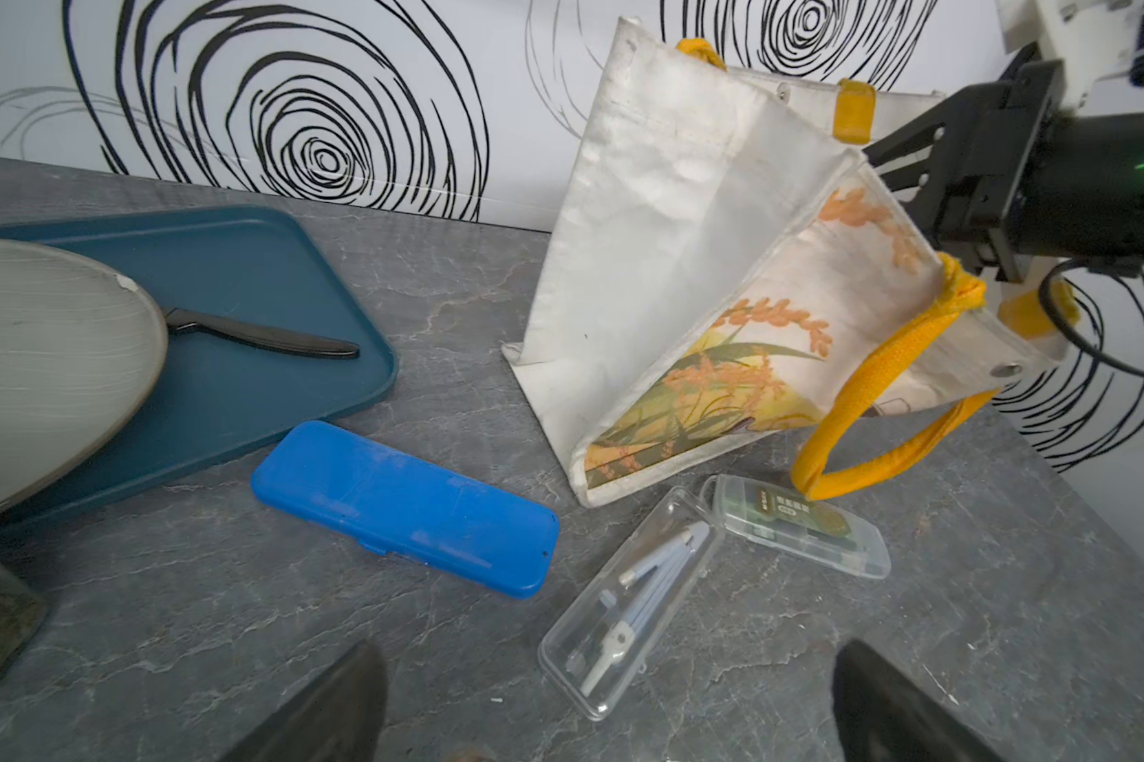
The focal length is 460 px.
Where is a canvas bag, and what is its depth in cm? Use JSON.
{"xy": [670, 225], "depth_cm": 25.9}
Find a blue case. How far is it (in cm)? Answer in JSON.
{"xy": [406, 507], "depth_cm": 24.9}
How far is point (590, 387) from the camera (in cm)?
33.7
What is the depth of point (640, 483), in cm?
32.4
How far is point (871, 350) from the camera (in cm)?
24.0
